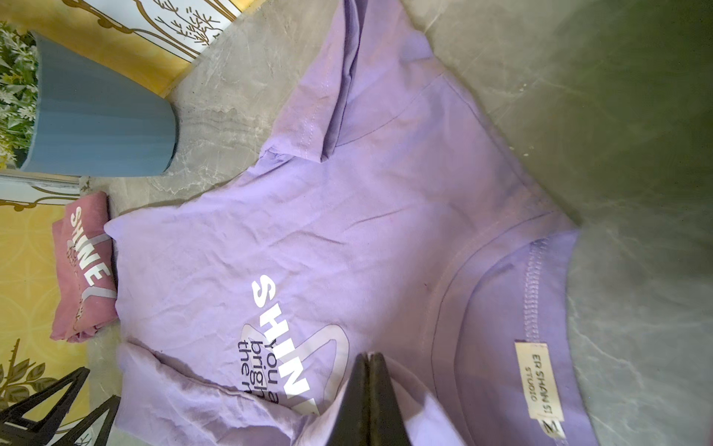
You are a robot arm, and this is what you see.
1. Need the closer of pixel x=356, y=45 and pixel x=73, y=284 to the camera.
The nearer one is pixel x=356, y=45.
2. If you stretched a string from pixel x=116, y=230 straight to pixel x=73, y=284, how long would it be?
approx 6.8 inches
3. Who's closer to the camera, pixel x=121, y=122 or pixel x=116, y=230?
Pixel x=121, y=122 is closest.
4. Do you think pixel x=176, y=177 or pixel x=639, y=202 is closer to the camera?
It's pixel x=639, y=202.
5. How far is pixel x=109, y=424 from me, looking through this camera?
It's about 14.7 inches away.
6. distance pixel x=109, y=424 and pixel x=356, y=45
About 22.9 inches apart.
